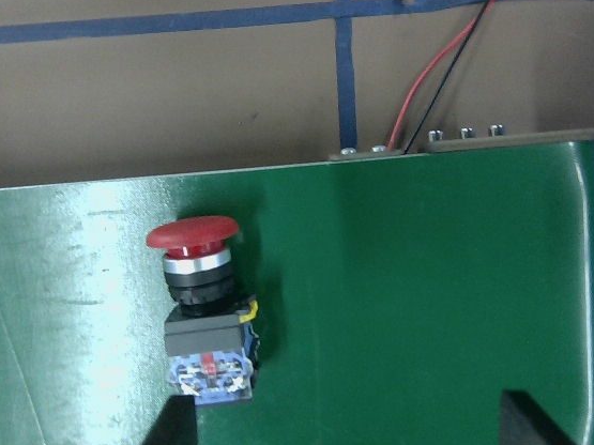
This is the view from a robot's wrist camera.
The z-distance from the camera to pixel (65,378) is 248 mm.
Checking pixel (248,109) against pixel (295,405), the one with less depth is pixel (295,405).
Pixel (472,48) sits 288 mm from the camera.
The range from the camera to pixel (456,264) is 233 mm.
